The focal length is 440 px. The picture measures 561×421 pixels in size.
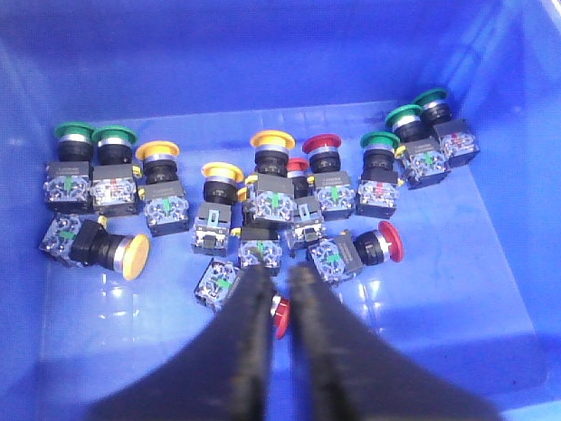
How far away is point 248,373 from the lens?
0.234 feet

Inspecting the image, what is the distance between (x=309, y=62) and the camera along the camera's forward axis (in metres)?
0.40

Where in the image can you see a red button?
(280, 317)

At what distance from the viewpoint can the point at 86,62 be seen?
359mm

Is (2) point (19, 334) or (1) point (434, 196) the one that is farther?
(1) point (434, 196)

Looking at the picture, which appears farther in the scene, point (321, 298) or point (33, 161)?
point (33, 161)

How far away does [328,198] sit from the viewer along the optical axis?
0.39 meters

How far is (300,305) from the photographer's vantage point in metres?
0.10

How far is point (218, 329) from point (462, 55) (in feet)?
1.34

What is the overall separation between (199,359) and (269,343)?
0.120 feet

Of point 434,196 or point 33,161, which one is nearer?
point 33,161

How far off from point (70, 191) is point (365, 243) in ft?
0.82

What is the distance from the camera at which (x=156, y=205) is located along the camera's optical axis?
1.223ft

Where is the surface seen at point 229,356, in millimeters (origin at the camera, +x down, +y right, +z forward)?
(25, -9, 77)

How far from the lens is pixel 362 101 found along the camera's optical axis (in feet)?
1.53

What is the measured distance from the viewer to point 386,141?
0.41 m

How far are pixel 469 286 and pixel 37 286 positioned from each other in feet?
1.16

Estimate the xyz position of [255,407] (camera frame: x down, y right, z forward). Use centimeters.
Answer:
(3.1, -0.4, 7.1)
